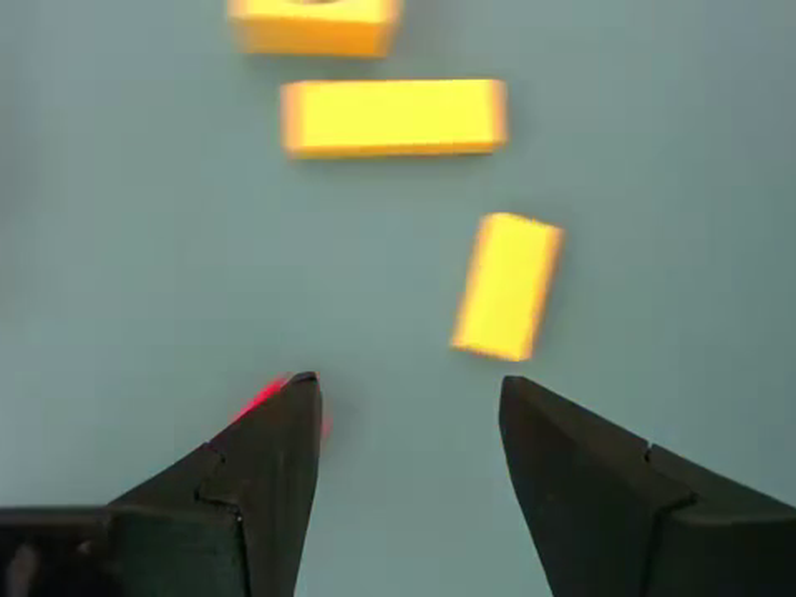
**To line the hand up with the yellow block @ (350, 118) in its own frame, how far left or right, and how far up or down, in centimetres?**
left 1.7, up 5.1

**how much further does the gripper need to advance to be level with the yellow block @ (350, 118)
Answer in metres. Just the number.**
0.142

